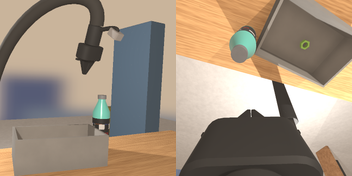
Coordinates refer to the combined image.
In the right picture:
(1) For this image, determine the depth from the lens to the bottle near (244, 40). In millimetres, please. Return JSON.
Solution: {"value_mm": 200}
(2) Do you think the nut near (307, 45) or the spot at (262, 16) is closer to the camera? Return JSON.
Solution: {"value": "spot at (262, 16)"}
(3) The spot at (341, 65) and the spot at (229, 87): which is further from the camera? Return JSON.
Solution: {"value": "spot at (229, 87)"}
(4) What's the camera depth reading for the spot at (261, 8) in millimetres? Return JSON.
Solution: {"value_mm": 300}
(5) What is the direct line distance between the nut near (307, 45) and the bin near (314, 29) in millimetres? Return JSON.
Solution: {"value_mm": 49}
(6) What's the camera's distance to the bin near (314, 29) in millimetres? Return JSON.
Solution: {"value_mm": 343}
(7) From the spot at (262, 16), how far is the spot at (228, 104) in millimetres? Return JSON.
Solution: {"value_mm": 1408}
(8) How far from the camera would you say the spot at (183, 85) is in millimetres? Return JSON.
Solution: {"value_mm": 1280}
